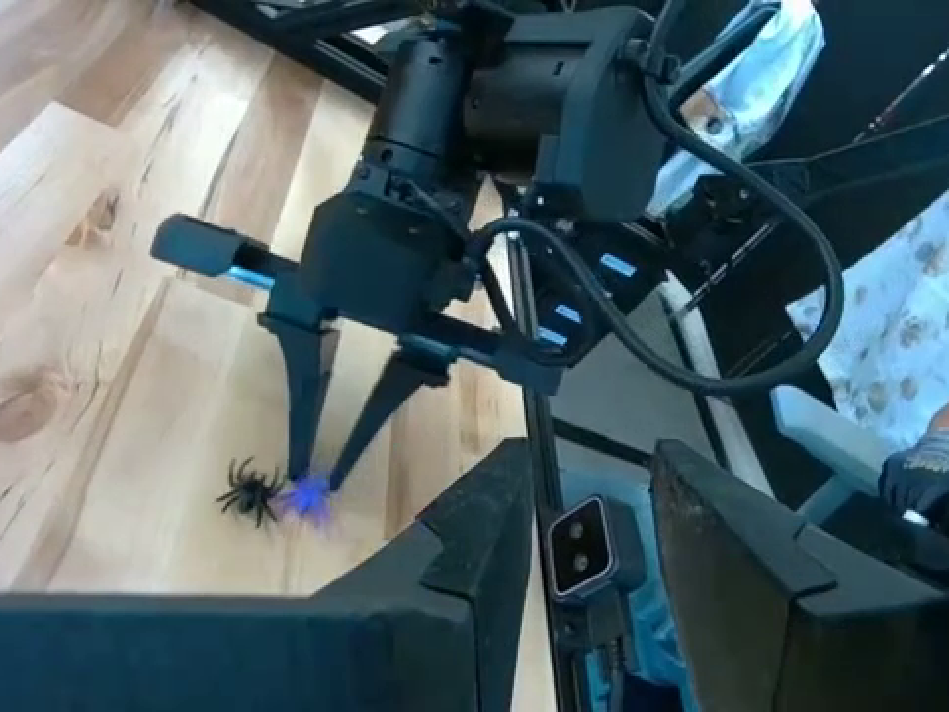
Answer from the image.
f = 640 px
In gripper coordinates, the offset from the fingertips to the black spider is 140 millimeters to the left, 99 millimeters down and 153 millimeters forward.
